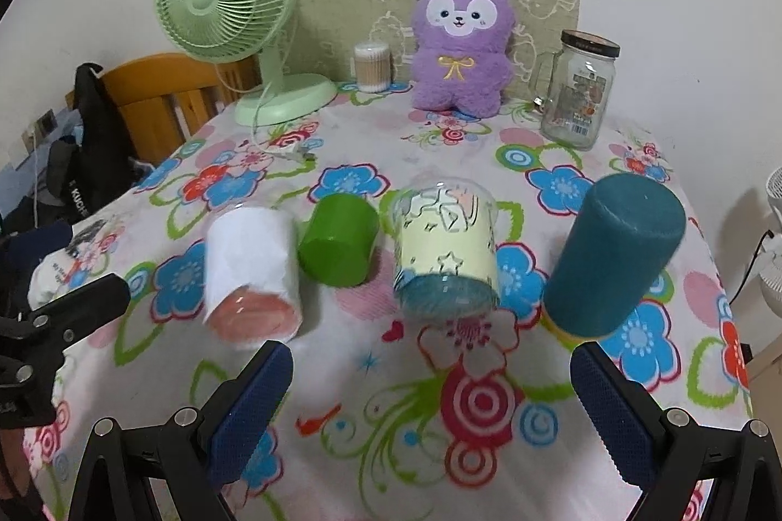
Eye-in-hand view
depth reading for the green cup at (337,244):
0.205 meters
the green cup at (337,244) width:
0.047 meters
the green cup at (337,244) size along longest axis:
0.066 meters
